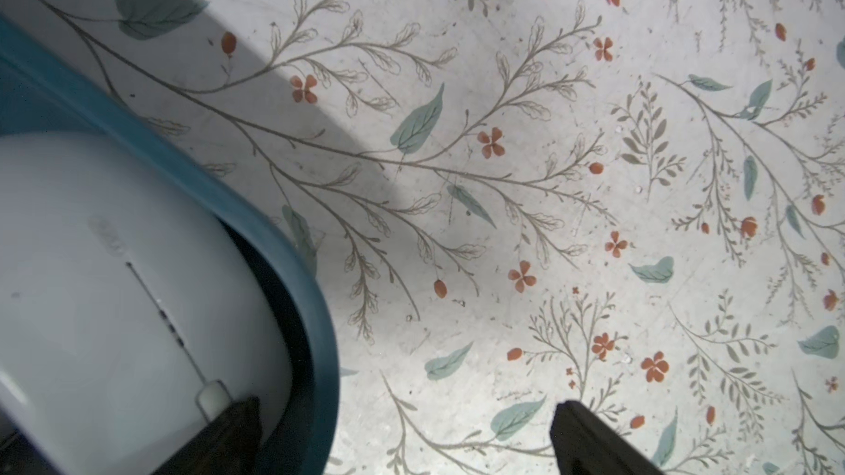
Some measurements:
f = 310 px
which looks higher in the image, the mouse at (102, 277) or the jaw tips The mouse at (102, 277)
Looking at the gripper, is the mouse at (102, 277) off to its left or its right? Left
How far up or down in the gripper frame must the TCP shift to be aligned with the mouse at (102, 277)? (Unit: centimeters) 4.8 cm up
